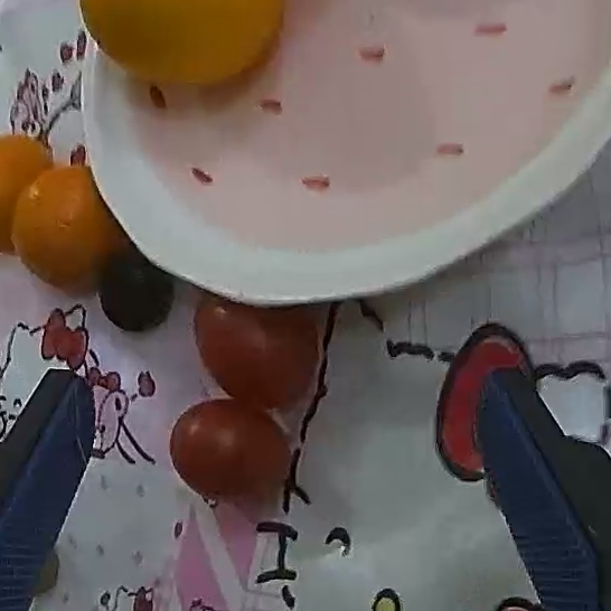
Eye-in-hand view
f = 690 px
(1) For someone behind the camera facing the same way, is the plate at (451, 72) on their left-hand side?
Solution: no
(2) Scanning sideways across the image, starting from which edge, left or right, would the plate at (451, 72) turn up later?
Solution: left
